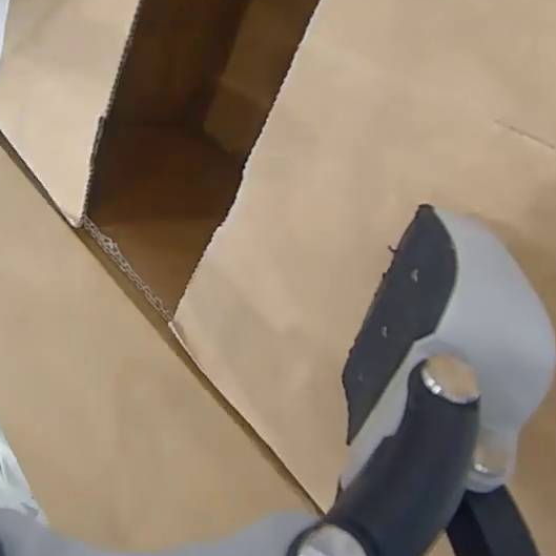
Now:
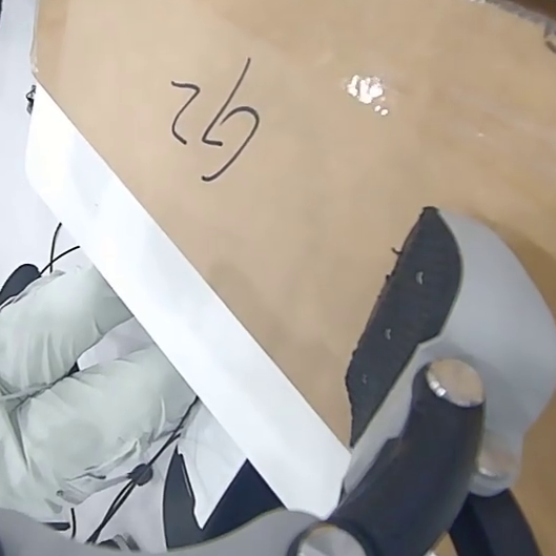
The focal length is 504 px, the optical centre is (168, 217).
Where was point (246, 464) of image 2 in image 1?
hidden
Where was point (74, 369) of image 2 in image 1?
hidden
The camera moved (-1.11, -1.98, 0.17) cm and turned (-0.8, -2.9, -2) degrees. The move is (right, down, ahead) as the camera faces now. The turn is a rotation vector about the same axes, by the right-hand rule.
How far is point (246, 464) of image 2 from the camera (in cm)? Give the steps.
Match in image 1: hidden, so can't triangulate
Depth ~ 74.6 cm
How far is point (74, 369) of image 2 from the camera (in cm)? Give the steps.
Match in image 1: hidden, so can't triangulate
Depth ~ 90.9 cm
